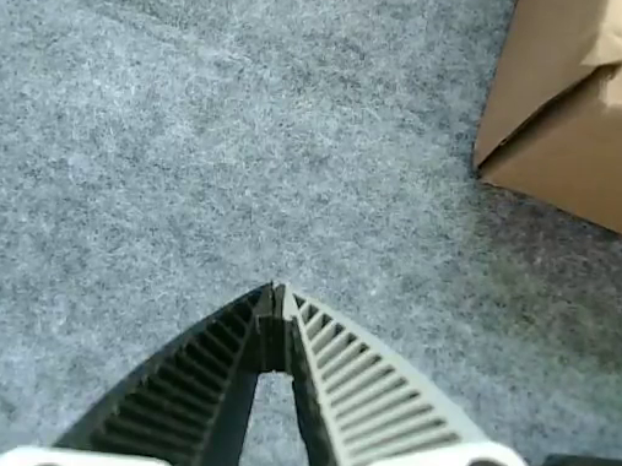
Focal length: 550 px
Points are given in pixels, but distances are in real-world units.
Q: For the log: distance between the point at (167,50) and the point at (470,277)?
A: 0.113 meters.
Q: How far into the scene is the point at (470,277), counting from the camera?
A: 0.160 meters.
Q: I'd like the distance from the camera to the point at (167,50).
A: 0.168 meters.
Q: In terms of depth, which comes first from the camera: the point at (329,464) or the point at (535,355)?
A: The point at (329,464).
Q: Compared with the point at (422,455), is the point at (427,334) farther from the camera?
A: Yes.
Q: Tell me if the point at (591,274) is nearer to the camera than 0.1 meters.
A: No.
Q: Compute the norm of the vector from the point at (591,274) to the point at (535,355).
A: 0.030 meters.
